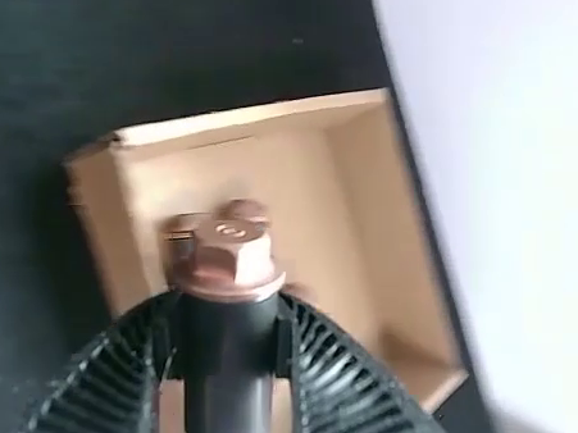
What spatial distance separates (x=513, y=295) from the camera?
0.405 meters

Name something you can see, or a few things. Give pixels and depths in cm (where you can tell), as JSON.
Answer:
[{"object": "open box", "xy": [108, 236], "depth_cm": 20.8}, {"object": "bolt", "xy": [223, 267]}, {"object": "black sleeve", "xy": [223, 361], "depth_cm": 11.9}]

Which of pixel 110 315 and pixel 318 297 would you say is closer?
pixel 110 315

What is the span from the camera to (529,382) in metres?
0.422

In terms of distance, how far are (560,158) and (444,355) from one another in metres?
0.139

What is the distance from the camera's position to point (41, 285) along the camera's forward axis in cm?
20.9

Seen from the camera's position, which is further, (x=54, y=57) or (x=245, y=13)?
(x=245, y=13)

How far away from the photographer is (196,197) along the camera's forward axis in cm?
25.8

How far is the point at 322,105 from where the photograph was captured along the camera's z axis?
25.3cm

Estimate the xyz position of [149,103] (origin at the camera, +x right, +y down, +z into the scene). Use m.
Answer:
(-0.061, -0.049, 0.249)

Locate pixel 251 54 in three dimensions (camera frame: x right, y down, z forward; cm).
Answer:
(-1.9, -8.4, 29.9)

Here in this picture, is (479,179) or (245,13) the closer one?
(245,13)

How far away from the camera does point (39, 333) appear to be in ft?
0.679

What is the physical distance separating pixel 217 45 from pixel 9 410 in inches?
7.22

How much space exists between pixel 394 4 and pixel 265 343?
317 mm

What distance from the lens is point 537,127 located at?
0.356m

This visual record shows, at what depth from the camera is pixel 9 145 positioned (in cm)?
20.4

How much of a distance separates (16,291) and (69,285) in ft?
0.065
